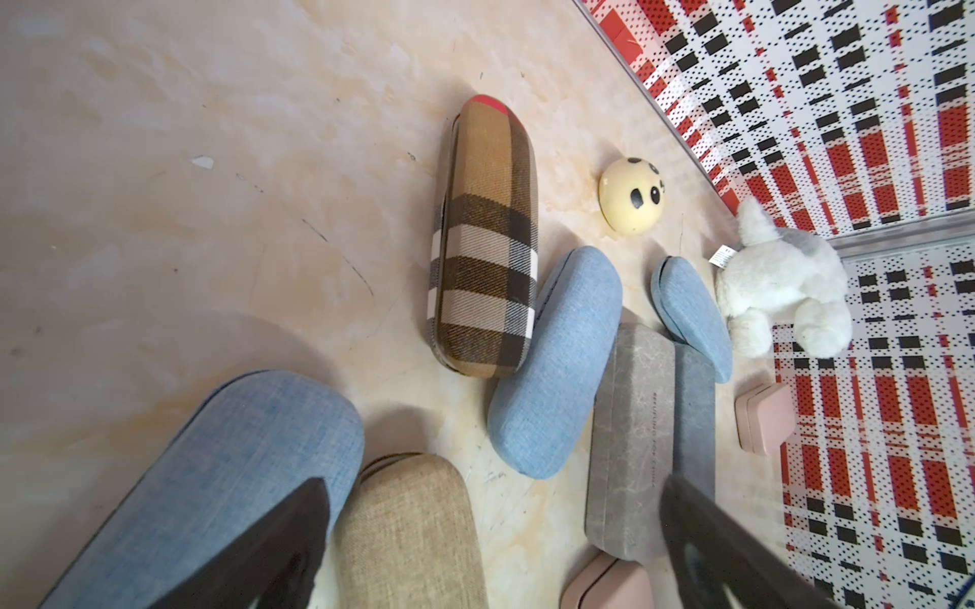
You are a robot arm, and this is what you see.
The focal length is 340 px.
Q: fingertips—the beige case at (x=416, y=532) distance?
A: 6.9 cm
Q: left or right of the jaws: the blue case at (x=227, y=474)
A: left
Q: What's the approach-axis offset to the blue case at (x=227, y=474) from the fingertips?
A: 1.2 cm
